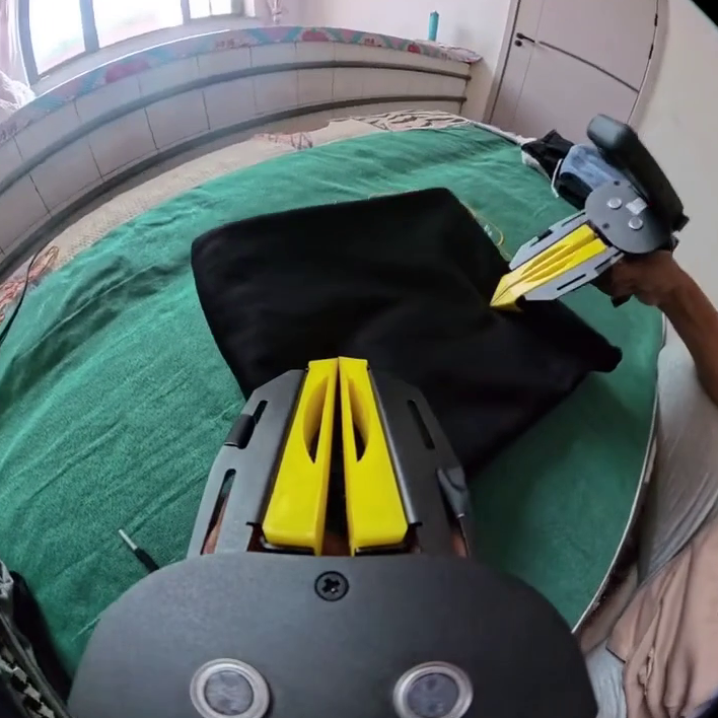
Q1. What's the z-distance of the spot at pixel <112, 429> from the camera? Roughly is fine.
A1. The depth is 26 centimeters.

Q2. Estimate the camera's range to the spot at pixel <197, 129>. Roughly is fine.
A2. Looks like 103 centimeters.

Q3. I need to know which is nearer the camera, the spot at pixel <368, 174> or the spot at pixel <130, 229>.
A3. The spot at pixel <130, 229> is nearer.

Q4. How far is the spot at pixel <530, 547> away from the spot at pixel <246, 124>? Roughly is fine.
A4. Somewhere around 198 centimeters.

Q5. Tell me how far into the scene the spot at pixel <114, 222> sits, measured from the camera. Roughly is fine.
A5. About 50 centimeters from the camera.

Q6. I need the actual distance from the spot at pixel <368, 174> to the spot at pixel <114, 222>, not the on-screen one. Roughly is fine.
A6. That's roughly 64 centimeters.

